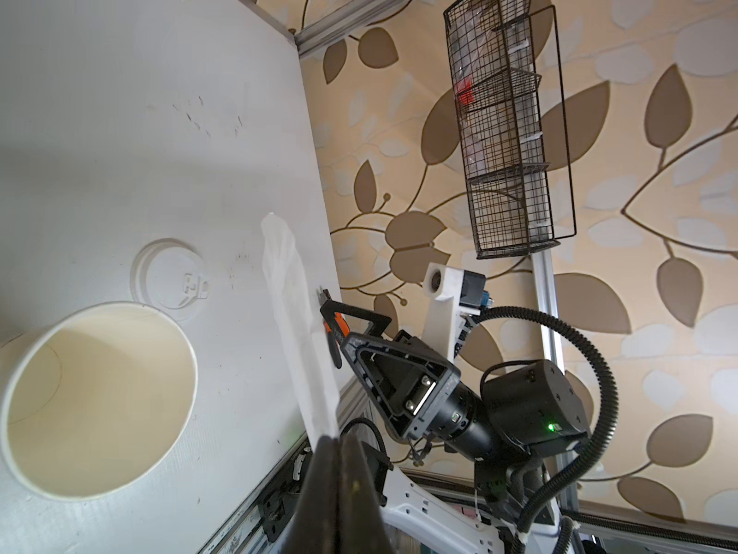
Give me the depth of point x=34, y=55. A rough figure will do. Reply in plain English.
24 cm.
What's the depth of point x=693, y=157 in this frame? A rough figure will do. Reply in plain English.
It's roughly 52 cm from the lens.
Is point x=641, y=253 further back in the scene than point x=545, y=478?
Yep.
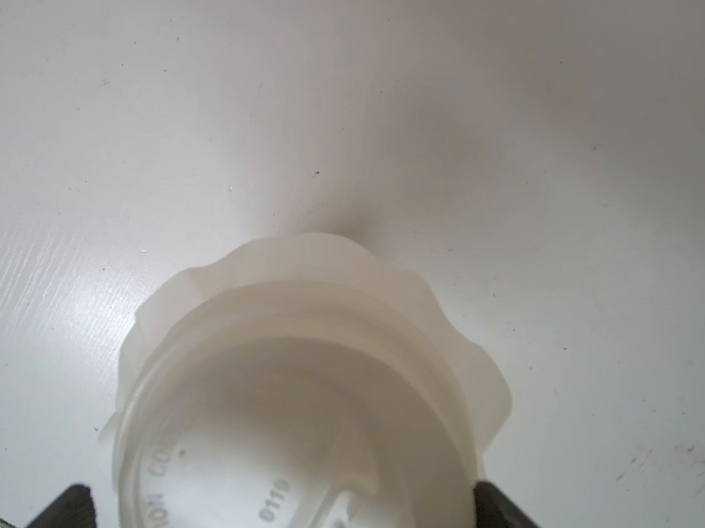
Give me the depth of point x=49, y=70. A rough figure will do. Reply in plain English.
23 cm.
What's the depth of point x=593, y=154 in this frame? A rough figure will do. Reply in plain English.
It's roughly 29 cm from the lens.
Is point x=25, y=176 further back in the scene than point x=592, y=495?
Nope.
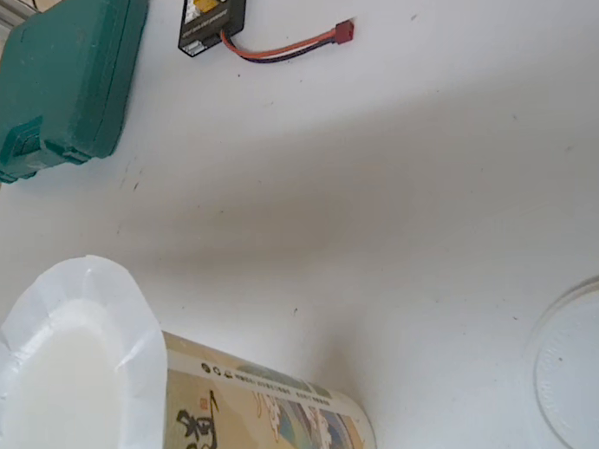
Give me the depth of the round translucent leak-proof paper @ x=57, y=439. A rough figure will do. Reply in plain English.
20 cm.
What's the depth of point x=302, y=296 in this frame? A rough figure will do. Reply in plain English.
It's roughly 37 cm from the lens.
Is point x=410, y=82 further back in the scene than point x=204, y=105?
Nope.
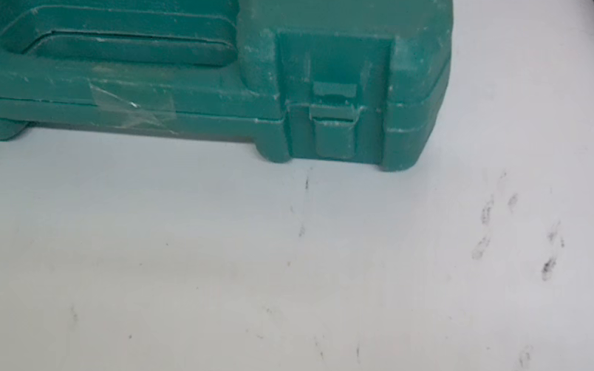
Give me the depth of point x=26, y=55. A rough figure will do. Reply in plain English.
22 cm.
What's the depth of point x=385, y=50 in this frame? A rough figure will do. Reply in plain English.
It's roughly 17 cm from the lens.
